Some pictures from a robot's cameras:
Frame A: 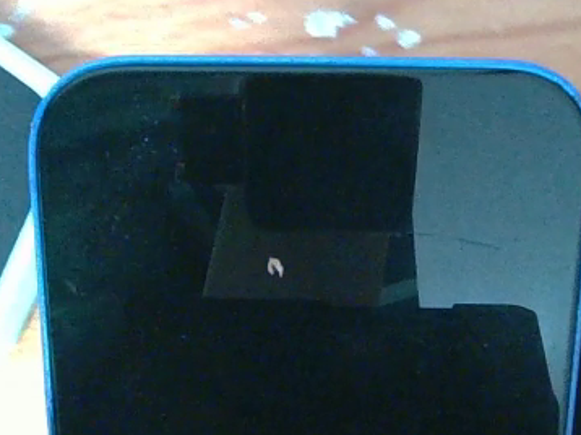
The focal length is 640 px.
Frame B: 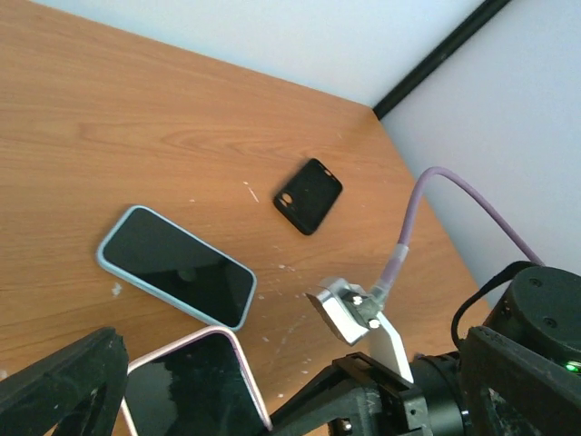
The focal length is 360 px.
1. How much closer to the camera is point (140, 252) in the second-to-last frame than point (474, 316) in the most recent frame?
22.6 in
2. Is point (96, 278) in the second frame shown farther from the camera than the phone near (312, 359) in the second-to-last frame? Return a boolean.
true
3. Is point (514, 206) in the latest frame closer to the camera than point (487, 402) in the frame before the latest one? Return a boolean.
false
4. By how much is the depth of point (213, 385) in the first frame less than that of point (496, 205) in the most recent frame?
25.7 in
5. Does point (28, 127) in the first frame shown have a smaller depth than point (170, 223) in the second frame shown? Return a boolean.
true
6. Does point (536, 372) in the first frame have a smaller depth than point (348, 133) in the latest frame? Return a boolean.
true
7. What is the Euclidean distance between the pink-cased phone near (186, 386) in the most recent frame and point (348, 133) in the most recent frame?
24.8 in
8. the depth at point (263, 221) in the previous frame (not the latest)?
3.2 in
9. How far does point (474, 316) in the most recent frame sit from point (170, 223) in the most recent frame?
22.8 in
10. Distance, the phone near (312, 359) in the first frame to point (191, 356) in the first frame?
0.6 in
